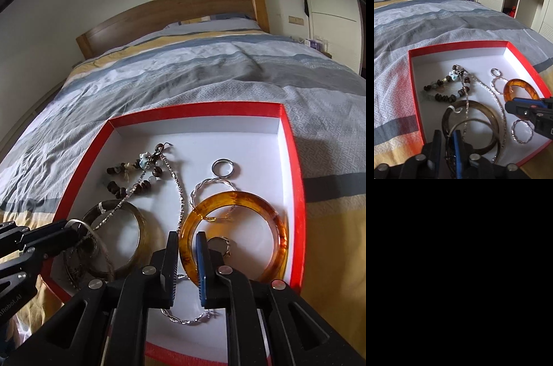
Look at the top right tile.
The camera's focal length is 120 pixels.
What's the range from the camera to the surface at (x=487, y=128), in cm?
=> 16
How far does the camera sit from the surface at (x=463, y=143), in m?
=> 0.09
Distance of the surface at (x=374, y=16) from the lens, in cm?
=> 48
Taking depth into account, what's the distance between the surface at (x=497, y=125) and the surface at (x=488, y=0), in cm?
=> 174
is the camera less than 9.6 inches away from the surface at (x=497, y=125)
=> Yes.
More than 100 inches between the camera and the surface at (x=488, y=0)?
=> No.
